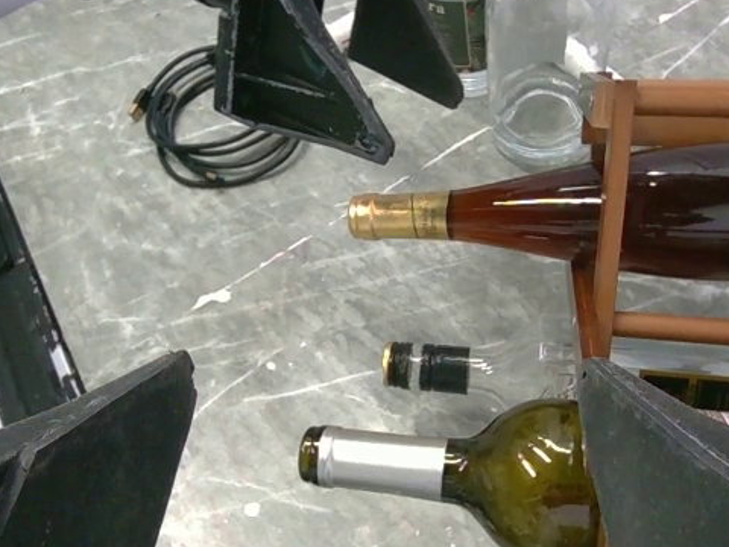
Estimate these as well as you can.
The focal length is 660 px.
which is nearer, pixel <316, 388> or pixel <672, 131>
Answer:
Pixel <672, 131> is nearer the lens.
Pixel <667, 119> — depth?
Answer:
Approximately 32 cm.
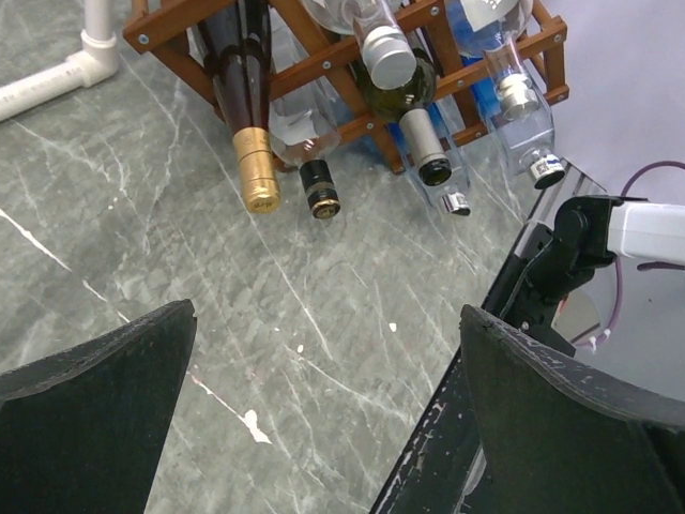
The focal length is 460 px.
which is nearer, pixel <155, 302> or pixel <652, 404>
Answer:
Pixel <652, 404> is nearer the lens.
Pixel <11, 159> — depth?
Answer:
Approximately 43 cm.
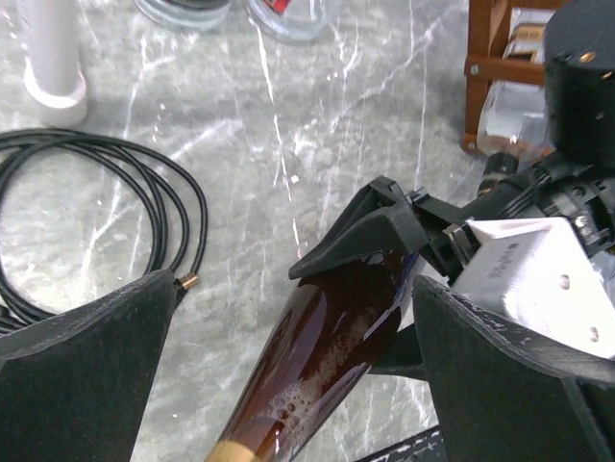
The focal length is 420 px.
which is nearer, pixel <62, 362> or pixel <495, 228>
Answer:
Pixel <62, 362> is nearer the lens.
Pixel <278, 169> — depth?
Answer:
Approximately 38 cm.
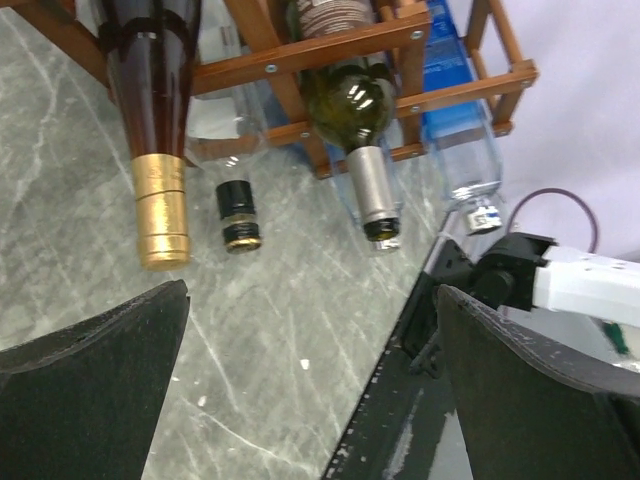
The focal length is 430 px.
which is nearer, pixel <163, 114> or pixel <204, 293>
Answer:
Pixel <163, 114> is nearer the lens.
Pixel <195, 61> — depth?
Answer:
Approximately 28 cm.
